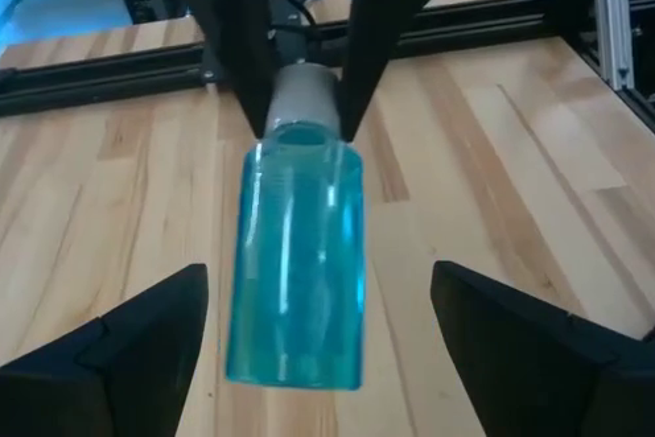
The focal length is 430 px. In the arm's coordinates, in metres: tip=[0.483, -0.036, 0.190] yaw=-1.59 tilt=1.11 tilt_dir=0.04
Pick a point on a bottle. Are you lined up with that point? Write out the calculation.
Bottle: at (297, 300)
Going straight down, the gripper lands at: (326, 278)
Offset right in the image ≈ -0.008 m
Offset up in the image ≈ -0.007 m
Image right, in the arm's axes = (cos(yaw), sin(yaw)) = (cos(-1.59), sin(-1.59)) = (-0.019, -1.000)
Image up, in the arm's axes = (-sin(yaw), cos(yaw)) = (1.000, -0.019)
Move = offset right * image right + offset up * image up = -0.008 * (-0.019, -1.000) + (-0.007) * (1.000, -0.019) = (-0.007, 0.008) m
New position = tip + move = (0.483, -0.036) + (-0.007, 0.008) = (0.476, -0.028) m
Distance to move = sqrt((-0.007)^2 + 0.008^2) = 0.011 m
Lined up (within 0.02 m)? 0.011 < 0.02, so yes
